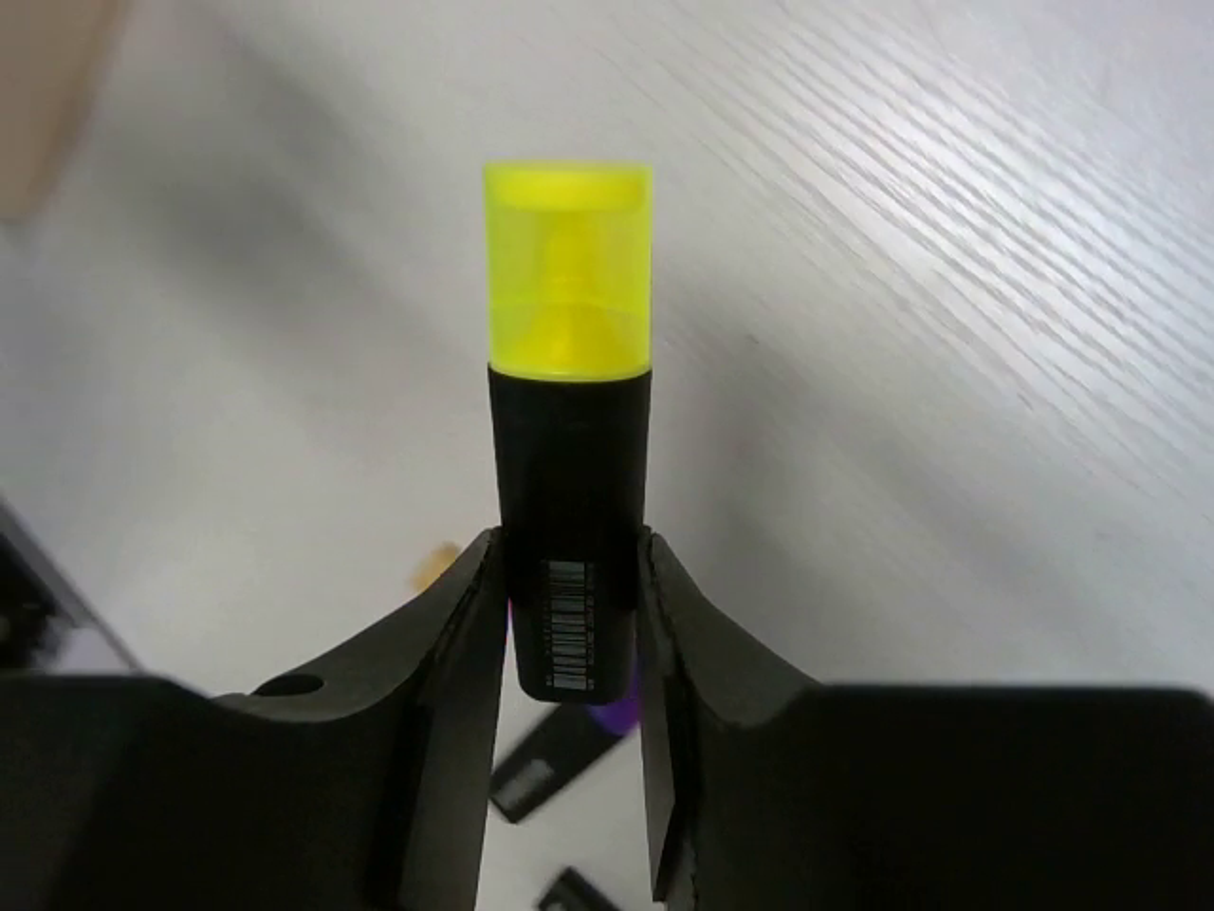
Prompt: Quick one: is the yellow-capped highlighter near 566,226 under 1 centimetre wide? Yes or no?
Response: no

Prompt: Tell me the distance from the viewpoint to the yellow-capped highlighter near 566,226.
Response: around 10.3 centimetres

